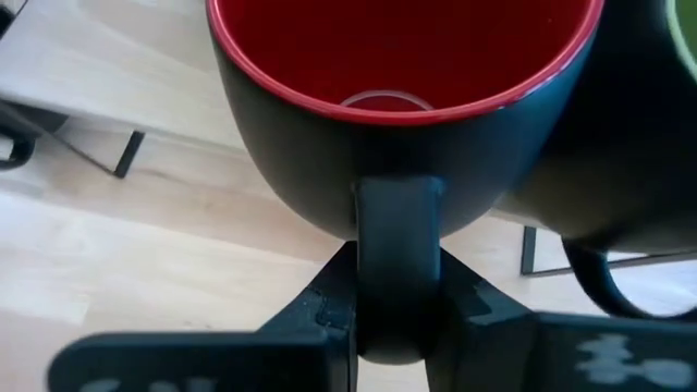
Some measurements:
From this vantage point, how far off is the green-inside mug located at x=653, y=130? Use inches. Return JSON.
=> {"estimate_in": 4.1}
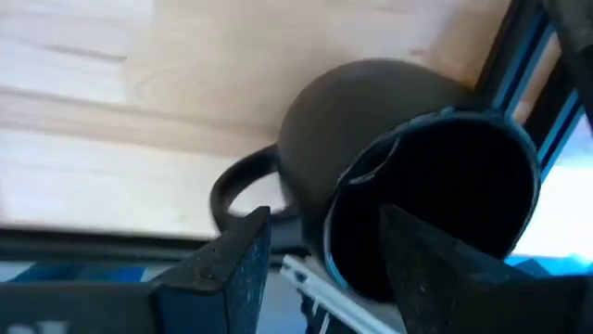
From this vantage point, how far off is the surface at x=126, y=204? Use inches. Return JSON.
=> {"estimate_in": 8.0}
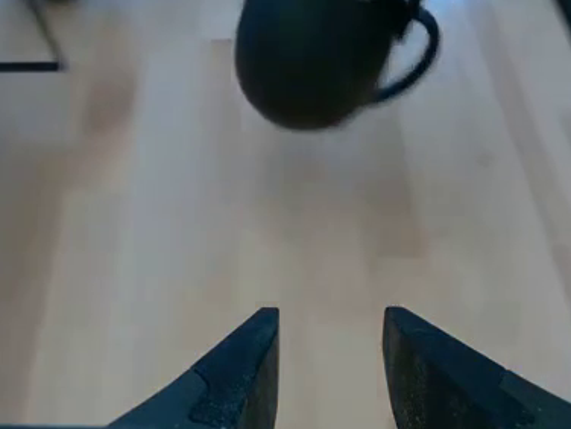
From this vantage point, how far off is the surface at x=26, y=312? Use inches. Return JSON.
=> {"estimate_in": 13.5}
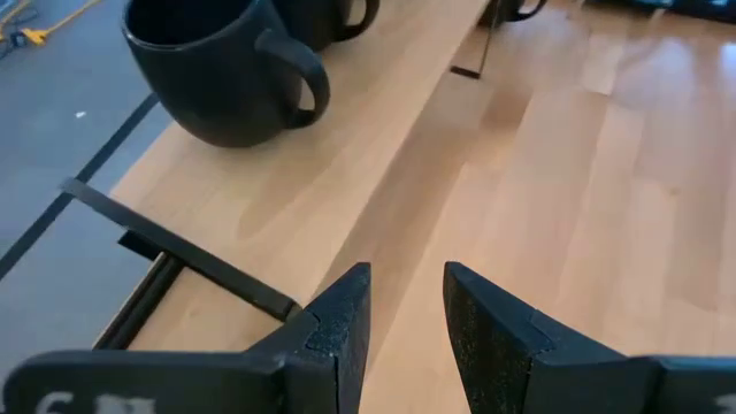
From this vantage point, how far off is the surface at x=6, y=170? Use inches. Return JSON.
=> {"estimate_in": 60.5}
